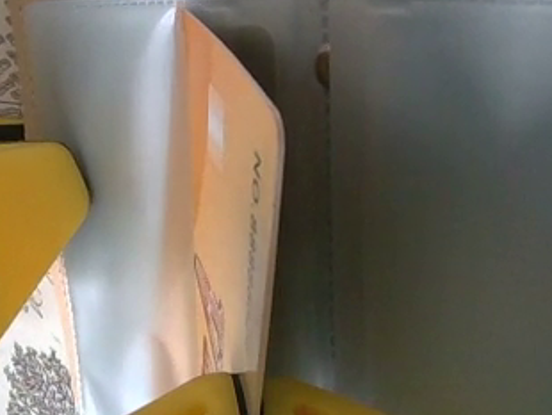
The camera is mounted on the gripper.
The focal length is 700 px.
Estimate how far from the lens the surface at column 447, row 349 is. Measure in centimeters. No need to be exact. In this image, the depth of the surface at column 447, row 349 is roughly 10 centimeters.
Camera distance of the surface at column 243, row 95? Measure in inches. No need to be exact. The surface at column 243, row 95 is at a depth of 3 inches.
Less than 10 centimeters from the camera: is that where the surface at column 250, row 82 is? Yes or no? Yes
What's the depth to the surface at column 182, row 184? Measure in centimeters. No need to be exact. The depth of the surface at column 182, row 184 is 12 centimeters.
